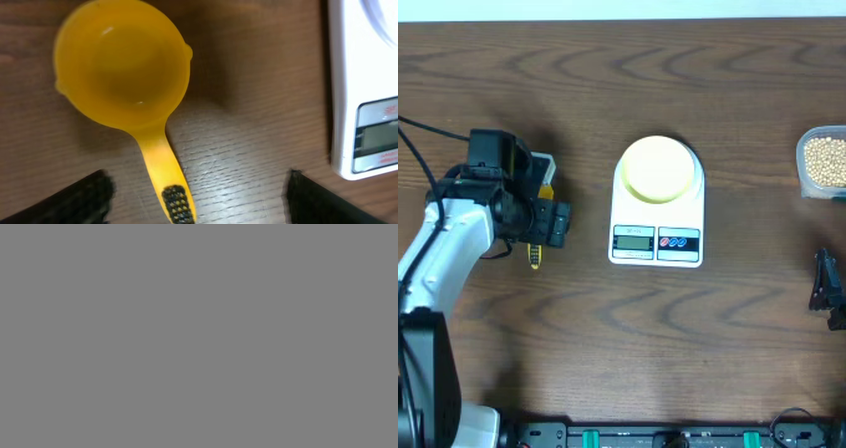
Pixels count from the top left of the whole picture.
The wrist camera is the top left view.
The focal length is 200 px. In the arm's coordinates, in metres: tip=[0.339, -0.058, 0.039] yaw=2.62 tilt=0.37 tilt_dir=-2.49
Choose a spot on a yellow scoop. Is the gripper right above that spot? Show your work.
Yellow scoop: at (121, 62)
Going straight down, the gripper lands at: (188, 150)
Gap right in the picture ≈ -0.042 m
Gap up in the picture ≈ 0.060 m
Picture right, in the arm's axes = (cos(yaw), sin(yaw)) = (cos(2.62), sin(2.62)) = (-0.867, 0.498)
Picture up, in the arm's axes = (-sin(yaw), cos(yaw)) = (-0.498, -0.867)
Move = gap right × picture right + gap up × picture up = -0.042 × (-0.867, 0.498) + 0.060 × (-0.498, -0.867) = (0.007, -0.073) m
Goal = tip + move = (0.339, -0.058) + (0.007, -0.073) = (0.346, -0.131) m
Length of the move = √(0.007² + (-0.073)²) = 0.073 m
Lined up (within 0.02 m)? 0.073 ≥ 0.02, so no
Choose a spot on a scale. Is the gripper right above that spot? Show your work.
Scale: at (364, 93)
Going straight down, the gripper lands at: (188, 150)
Gap right in the picture ≈ 0.114 m
Gap up in the picture ≈ 0.042 m
Picture right, in the arm's axes = (cos(yaw), sin(yaw)) = (cos(2.62), sin(2.62)) = (-0.867, 0.498)
Picture up, in the arm's axes = (-sin(yaw), cos(yaw)) = (-0.498, -0.867)
Move = gap right × picture right + gap up × picture up = 0.114 × (-0.867, 0.498) + 0.042 × (-0.498, -0.867) = (-0.120, 0.020) m
Goal = tip + move = (0.339, -0.058) + (-0.120, 0.020) = (0.219, -0.038) m
Length of the move = √((-0.120)² + 0.020²) = 0.122 m
Lined up (within 0.02 m)? 0.122 ≥ 0.02, so no
